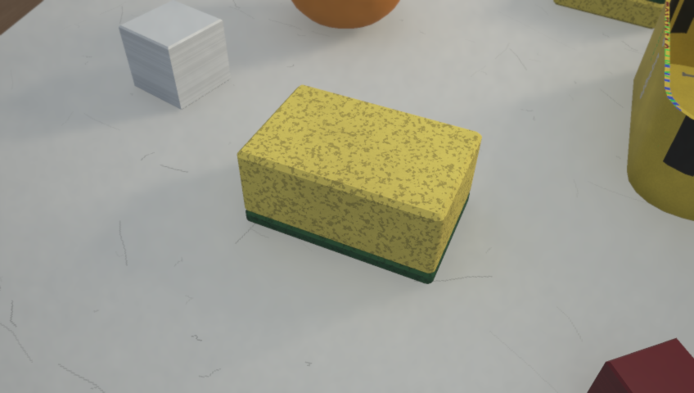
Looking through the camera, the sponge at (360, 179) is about twenty-three centimetres away.
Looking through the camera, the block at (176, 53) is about thirty-one centimetres away.
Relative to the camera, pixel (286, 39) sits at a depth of thirty-eight centimetres.
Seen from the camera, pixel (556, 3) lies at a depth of forty-two centimetres.
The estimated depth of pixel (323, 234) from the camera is twenty-five centimetres.
